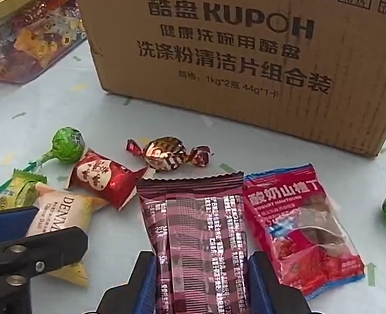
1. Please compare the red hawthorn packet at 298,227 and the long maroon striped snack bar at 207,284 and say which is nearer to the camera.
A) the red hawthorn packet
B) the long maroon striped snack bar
B) the long maroon striped snack bar
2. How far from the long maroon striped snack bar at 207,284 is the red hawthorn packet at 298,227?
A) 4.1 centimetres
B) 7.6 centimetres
B) 7.6 centimetres
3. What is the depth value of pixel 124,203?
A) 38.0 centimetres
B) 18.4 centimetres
B) 18.4 centimetres
